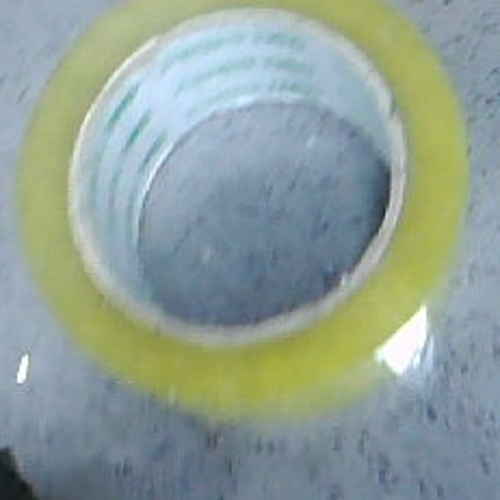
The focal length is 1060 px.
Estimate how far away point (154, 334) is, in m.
0.249
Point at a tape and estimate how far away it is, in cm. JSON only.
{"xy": [219, 37], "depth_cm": 27.2}
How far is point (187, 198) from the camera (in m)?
0.307
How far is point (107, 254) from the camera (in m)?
0.260
